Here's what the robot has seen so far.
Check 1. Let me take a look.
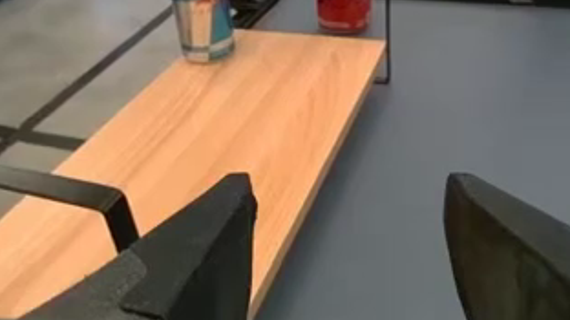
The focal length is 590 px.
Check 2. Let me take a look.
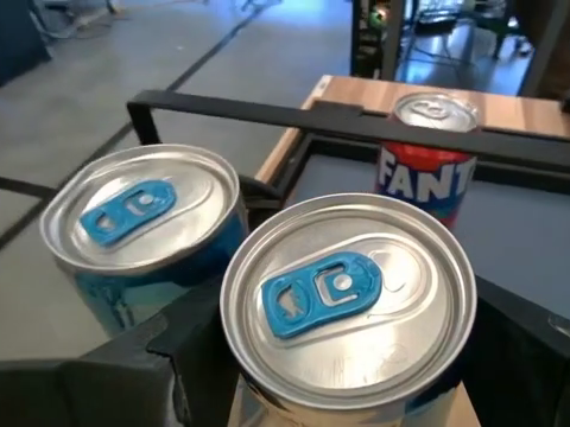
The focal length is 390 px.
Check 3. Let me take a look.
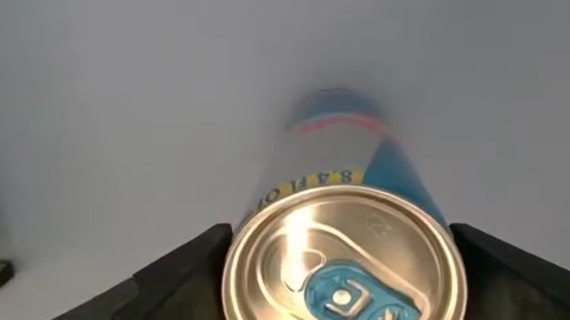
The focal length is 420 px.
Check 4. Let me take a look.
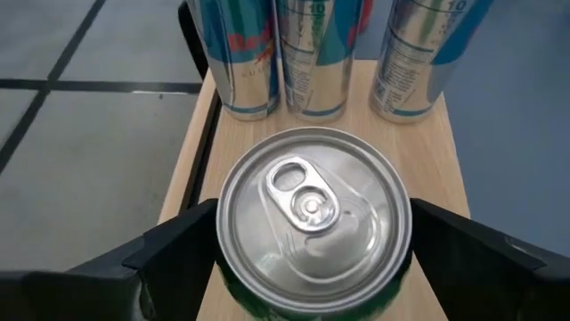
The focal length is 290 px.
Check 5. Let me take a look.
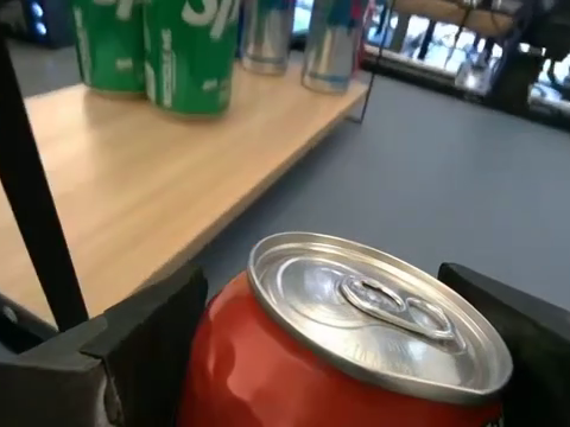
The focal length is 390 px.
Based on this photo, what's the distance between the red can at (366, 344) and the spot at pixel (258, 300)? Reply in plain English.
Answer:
I'd say 2.1 cm.
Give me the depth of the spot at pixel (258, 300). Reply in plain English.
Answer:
Its depth is about 7.1 cm.
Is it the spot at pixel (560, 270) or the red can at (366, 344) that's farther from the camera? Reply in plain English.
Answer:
The spot at pixel (560, 270), I'd say.
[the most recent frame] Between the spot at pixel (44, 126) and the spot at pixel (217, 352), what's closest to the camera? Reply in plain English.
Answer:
The spot at pixel (217, 352) sits closer.
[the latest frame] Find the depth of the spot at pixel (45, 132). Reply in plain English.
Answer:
The depth is 24.2 cm.
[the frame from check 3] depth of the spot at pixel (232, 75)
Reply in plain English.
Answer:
Estimated at 20.8 cm.
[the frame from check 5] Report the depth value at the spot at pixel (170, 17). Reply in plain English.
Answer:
The spot at pixel (170, 17) sits about 24.3 cm away.
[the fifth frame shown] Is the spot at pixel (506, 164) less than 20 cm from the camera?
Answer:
no
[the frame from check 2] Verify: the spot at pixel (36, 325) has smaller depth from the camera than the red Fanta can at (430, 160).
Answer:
no
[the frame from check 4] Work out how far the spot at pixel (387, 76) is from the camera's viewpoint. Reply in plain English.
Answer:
Close to 23.3 cm.
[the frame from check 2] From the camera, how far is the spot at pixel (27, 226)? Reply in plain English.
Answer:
Roughly 152.9 cm.
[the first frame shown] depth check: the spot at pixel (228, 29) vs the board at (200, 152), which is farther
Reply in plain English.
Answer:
My answer is the spot at pixel (228, 29).
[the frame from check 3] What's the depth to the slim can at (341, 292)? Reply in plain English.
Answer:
Maybe 8.6 cm.
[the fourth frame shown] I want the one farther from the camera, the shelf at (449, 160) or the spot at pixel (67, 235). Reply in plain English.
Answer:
The spot at pixel (67, 235) is further.
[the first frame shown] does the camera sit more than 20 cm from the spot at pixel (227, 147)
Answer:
yes
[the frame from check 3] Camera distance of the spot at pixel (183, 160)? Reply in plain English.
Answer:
It's about 22.4 cm away.
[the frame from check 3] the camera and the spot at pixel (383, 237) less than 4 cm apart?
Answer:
no
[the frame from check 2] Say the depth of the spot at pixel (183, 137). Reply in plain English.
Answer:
About 195.5 cm.
